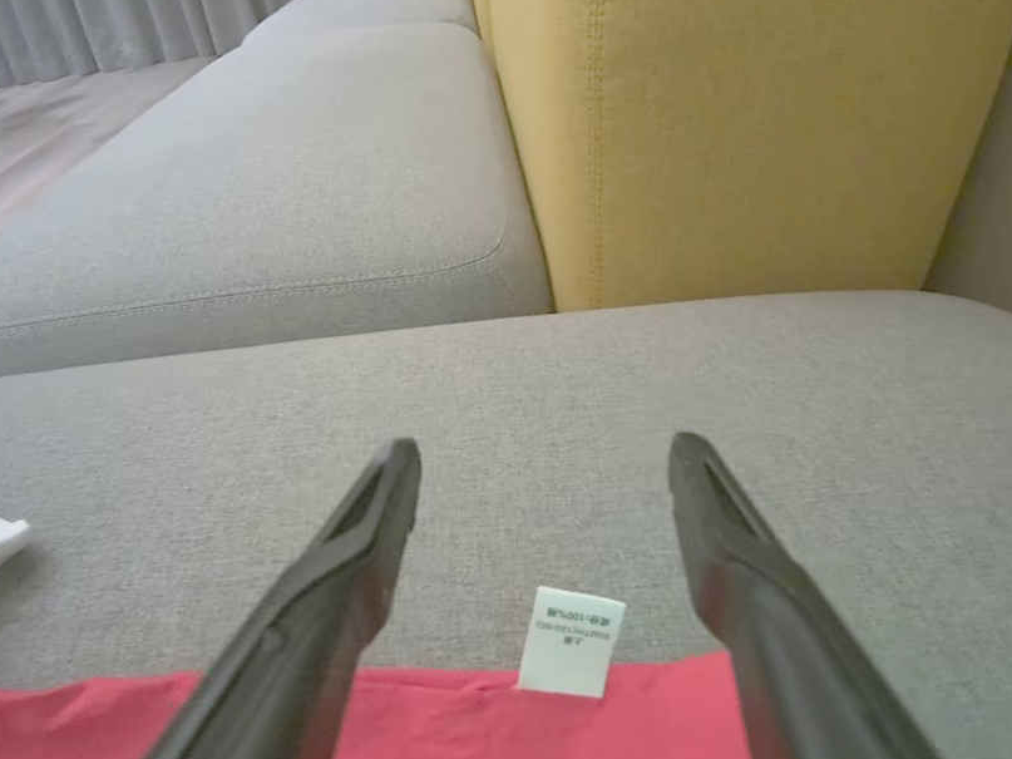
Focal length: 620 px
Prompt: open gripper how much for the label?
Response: 2.5 cm

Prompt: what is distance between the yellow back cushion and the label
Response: 35.4 cm

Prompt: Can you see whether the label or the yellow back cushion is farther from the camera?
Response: the yellow back cushion

